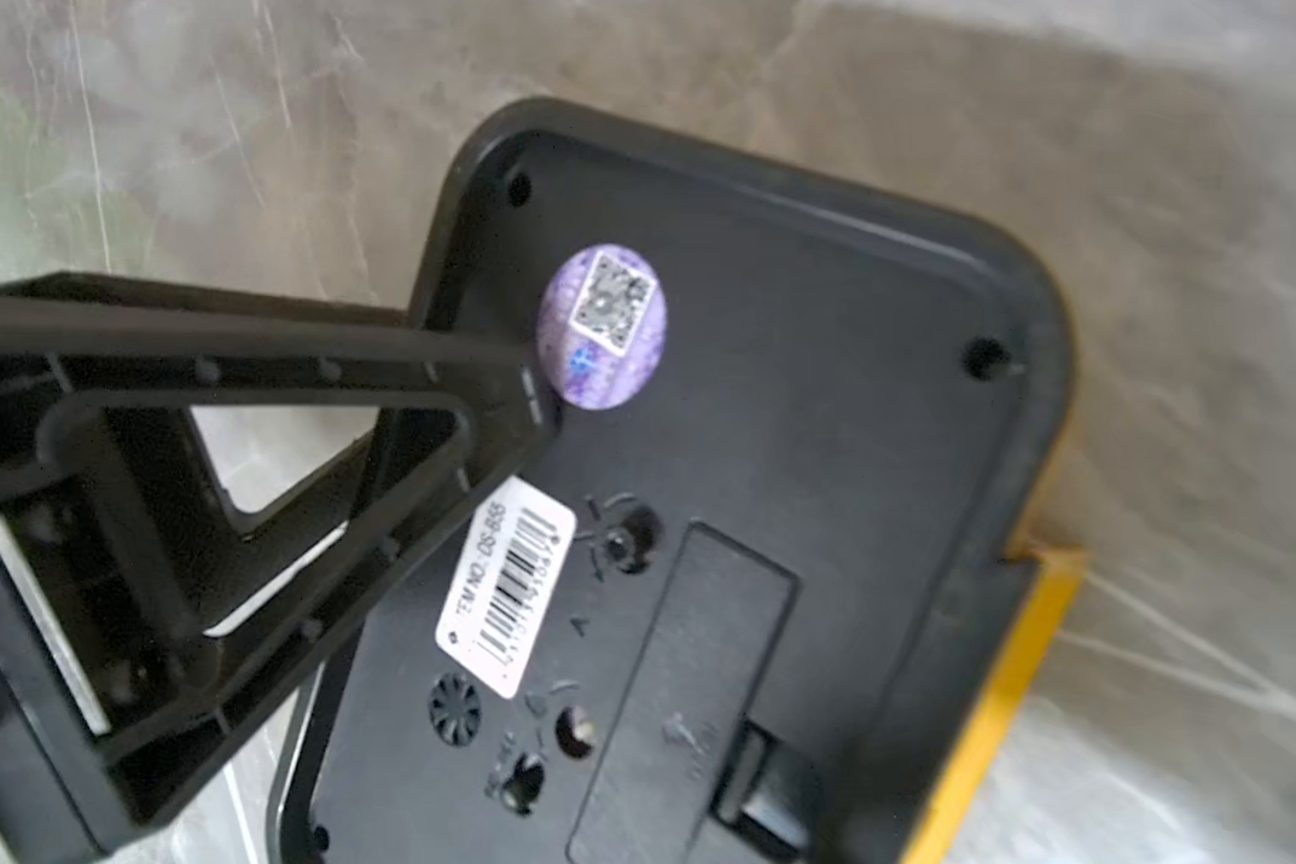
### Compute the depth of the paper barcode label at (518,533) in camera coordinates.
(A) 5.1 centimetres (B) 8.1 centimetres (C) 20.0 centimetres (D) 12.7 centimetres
D

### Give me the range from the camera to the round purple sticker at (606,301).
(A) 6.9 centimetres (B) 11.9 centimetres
B

